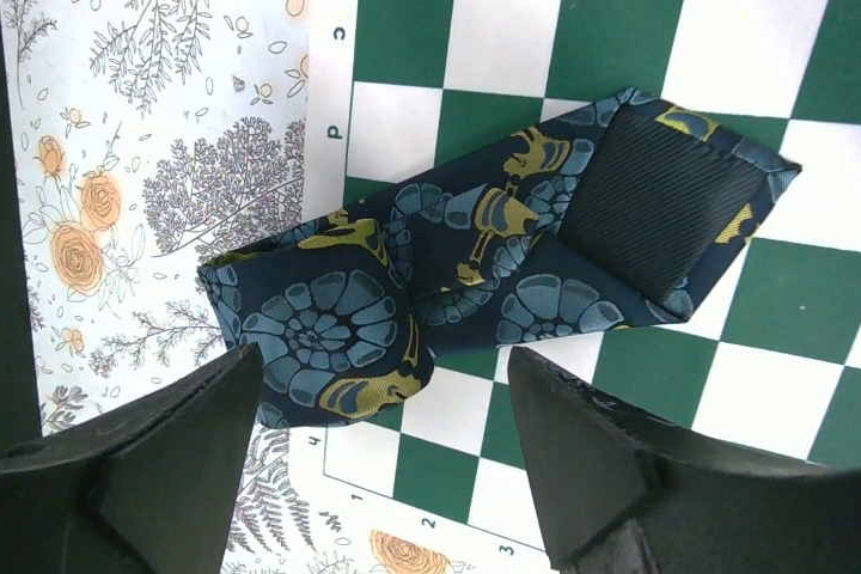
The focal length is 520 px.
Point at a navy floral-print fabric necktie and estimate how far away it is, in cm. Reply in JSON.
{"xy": [477, 251], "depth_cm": 18.7}
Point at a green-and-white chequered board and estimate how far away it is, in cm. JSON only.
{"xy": [764, 310], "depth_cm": 17.2}
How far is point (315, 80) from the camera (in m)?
0.209
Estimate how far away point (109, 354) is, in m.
0.296
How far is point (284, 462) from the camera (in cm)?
26.8
